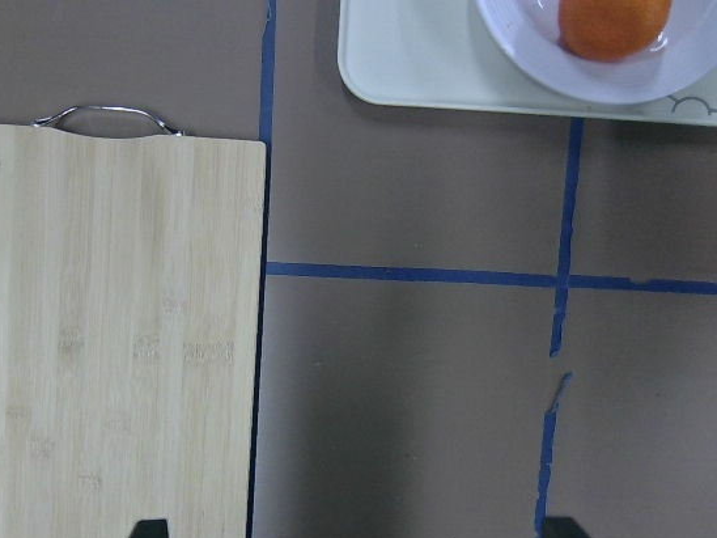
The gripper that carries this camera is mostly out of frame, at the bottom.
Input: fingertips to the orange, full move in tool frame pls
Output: Estimate: 0.197 metres to the right, 0.227 metres up and 0.282 metres forward.
